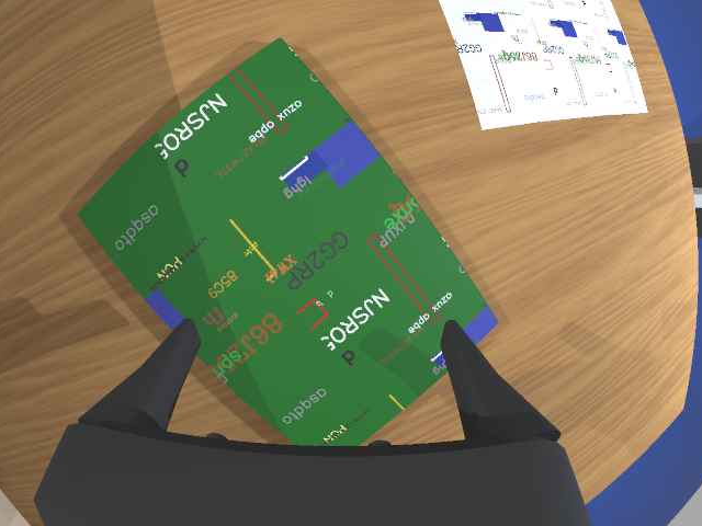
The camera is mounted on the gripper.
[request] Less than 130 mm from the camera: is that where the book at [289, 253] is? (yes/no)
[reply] No.
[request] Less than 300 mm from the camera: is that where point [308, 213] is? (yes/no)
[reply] Yes.
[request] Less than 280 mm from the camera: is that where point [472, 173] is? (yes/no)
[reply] Yes.
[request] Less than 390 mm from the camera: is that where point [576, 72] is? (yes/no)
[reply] Yes.
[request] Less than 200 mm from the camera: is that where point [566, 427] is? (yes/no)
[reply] No.
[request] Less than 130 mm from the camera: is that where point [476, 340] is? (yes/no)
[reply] No.
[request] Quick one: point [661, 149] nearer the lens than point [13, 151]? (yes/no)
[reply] No.
